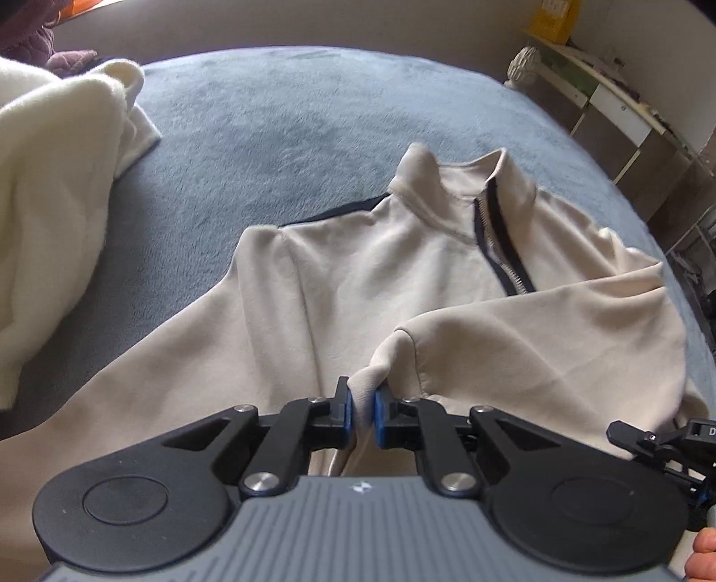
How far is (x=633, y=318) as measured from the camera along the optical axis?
9.36 inches

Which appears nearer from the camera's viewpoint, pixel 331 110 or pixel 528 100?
pixel 331 110

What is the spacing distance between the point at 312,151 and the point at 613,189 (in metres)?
0.62

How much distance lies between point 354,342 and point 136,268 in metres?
0.17

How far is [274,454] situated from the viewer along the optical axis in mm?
69

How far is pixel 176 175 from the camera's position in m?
0.27

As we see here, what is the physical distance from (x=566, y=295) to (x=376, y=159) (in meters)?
0.23

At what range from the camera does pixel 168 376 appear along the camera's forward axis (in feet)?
0.59

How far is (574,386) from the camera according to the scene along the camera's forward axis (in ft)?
0.68

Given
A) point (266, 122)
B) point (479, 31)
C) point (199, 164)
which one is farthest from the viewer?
point (479, 31)

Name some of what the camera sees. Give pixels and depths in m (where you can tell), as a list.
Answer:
- blue-grey blanket (269, 121): 0.337 m
- cream fleece (54, 179)

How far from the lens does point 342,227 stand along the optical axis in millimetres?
254

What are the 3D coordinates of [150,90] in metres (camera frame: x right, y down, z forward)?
(-0.326, -0.336, 0.360)

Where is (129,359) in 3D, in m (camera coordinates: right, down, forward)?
(-0.144, 0.032, 0.170)

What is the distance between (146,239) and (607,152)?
1366 mm

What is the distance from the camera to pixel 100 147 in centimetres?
18.8

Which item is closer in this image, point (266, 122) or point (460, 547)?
point (460, 547)

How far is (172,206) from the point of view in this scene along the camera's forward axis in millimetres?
246
